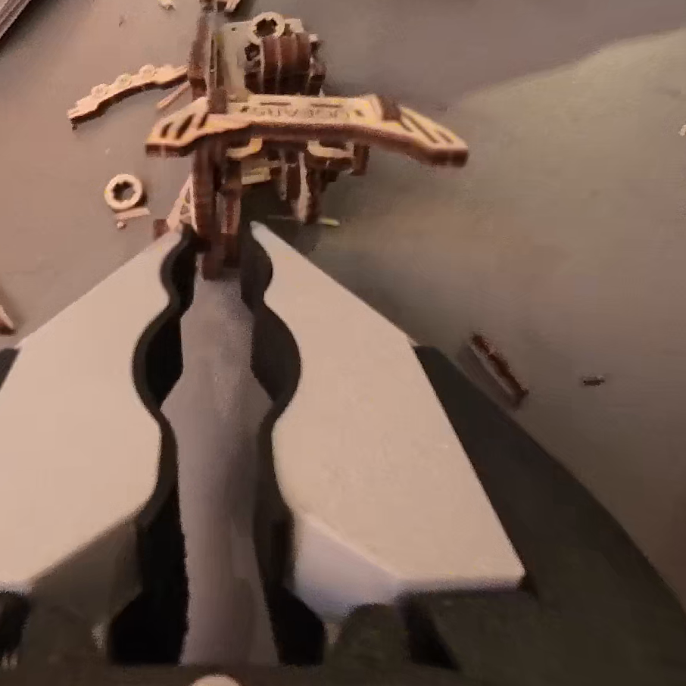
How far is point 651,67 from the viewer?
0.19 m

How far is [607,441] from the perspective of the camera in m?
0.16

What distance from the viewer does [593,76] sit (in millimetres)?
193

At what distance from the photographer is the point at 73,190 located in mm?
177

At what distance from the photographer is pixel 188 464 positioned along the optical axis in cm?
15.7

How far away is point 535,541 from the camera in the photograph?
75mm

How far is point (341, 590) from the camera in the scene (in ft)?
0.23

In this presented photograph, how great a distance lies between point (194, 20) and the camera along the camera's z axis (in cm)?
19.6
